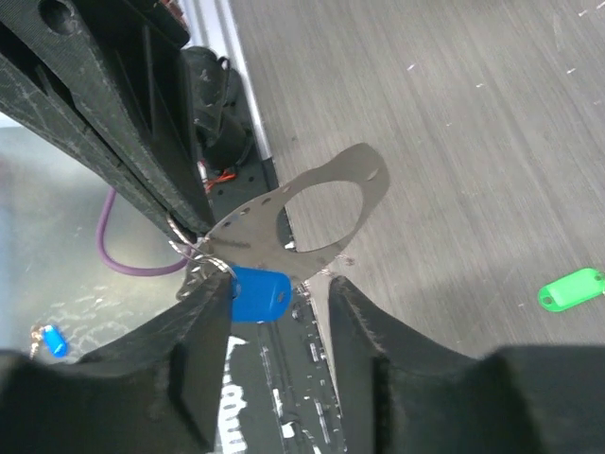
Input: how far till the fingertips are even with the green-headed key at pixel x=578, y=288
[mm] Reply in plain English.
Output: In the pointing direction, the distance still to close between the jaws and the green-headed key at pixel x=578, y=288 is 88 millimeters.
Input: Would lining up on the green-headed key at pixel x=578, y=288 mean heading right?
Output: yes
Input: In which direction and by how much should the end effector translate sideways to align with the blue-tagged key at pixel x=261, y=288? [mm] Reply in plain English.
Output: Measured sideways from the fingers, the position of the blue-tagged key at pixel x=261, y=288 is 7 millimeters left.
